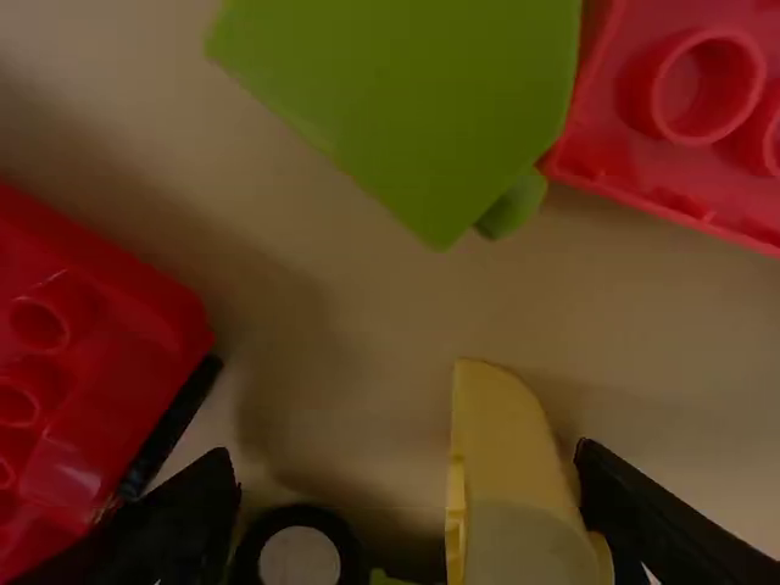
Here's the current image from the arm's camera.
Where is the green bin-like block relative to my fingertips, in my own frame? No need to be exact. Answer: 3 millimetres to the right, then 70 millimetres up, then 22 millimetres back.
